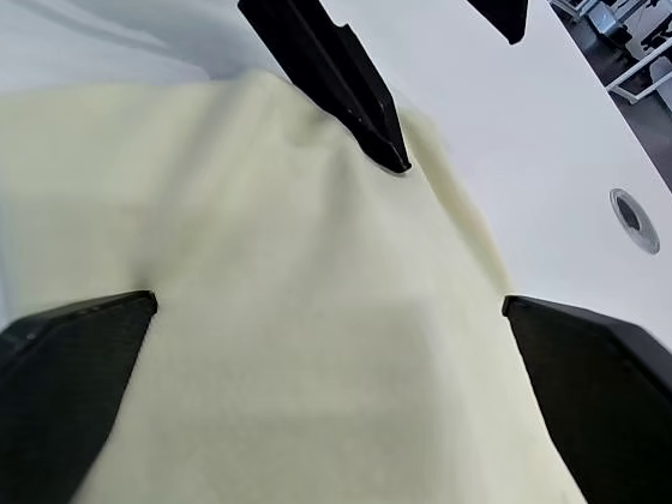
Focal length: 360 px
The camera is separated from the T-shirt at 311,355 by 10.2 centimetres.
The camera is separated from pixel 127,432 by 7.8 centimetres.
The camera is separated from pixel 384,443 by 9.9 centimetres.
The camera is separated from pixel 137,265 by 9.7 centimetres.
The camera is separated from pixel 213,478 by 8.0 centimetres.
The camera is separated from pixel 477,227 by 18.8 centimetres.
